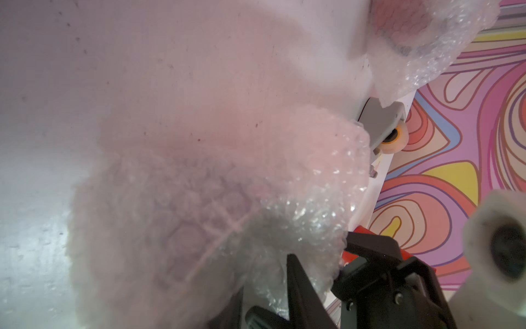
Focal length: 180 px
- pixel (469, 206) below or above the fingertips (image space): above
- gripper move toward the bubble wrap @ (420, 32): right by 161 mm, up by 114 mm, forward by 160 mm
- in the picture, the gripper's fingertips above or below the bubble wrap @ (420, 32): below
